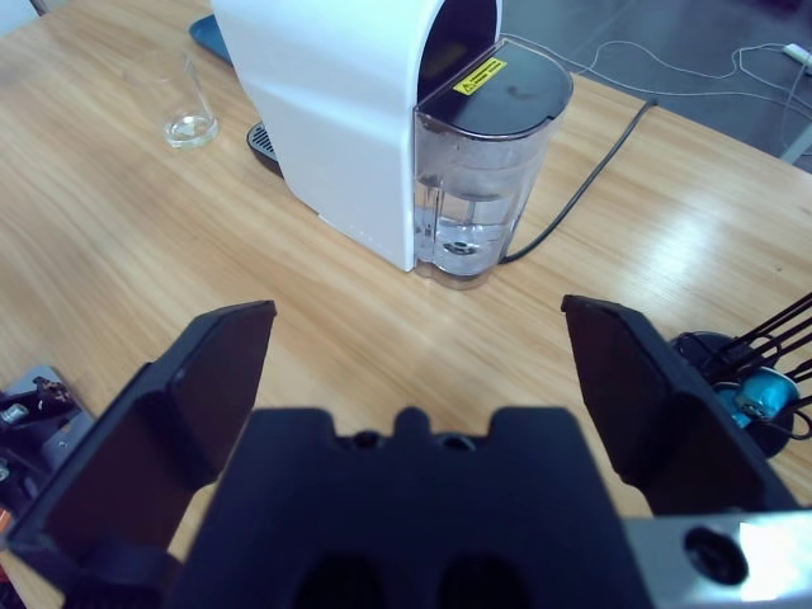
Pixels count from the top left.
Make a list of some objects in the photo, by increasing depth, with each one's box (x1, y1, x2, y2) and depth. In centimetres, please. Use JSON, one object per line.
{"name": "white coffee machine", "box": [213, 0, 572, 278], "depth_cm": 24.5}
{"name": "clear drinking glass", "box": [124, 49, 218, 148], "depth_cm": 40.6}
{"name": "blue tray", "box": [189, 15, 232, 65], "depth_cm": 59.1}

